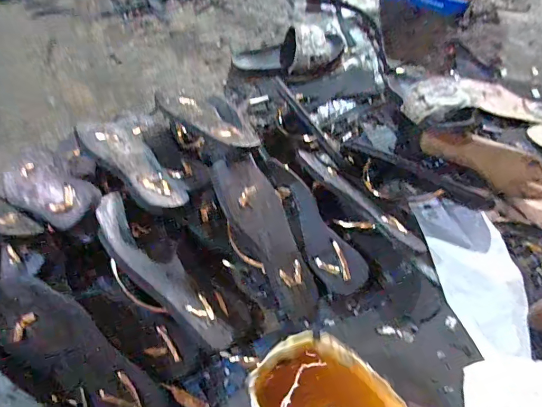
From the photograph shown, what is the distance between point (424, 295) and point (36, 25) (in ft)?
3.246

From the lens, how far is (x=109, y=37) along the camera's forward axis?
0.934 metres

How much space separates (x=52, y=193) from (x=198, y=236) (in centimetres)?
19.4

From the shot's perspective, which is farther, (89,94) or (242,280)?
(89,94)

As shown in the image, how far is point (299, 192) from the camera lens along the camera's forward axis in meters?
0.608

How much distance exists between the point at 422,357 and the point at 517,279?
200 mm

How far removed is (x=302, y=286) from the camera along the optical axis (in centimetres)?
55.5

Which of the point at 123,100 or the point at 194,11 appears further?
the point at 194,11

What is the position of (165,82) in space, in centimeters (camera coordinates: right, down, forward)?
(-22.8, -26.3, 86.5)

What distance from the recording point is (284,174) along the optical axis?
2.021 feet

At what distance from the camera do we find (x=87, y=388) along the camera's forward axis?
0.469 meters

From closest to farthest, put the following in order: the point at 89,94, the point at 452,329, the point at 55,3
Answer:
the point at 452,329
the point at 89,94
the point at 55,3

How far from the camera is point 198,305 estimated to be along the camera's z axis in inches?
19.90

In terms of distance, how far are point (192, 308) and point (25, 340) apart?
0.620 feet

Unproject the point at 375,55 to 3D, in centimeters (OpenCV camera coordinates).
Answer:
(24.1, -34.2, 92.1)

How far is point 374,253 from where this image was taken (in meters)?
0.587

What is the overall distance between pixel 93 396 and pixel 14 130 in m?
0.542

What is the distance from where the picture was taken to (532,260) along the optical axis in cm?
63.4

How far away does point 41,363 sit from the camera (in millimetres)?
457

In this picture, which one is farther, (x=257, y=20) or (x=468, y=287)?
(x=257, y=20)

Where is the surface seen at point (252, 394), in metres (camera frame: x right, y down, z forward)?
(-0.020, 0.200, 0.418)

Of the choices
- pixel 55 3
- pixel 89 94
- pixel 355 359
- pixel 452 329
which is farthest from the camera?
pixel 55 3

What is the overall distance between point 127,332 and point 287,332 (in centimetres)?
21.6
